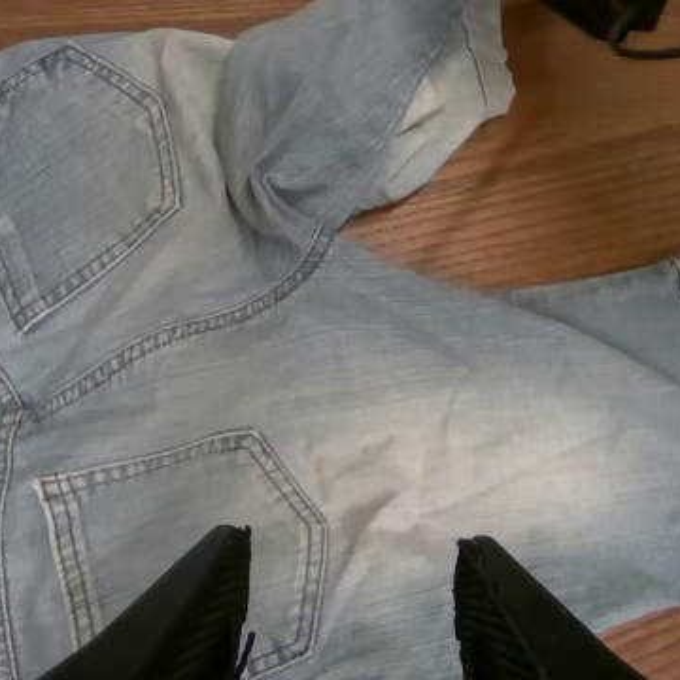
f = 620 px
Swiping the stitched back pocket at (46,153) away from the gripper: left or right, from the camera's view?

left

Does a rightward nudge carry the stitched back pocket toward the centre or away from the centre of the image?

toward the centre

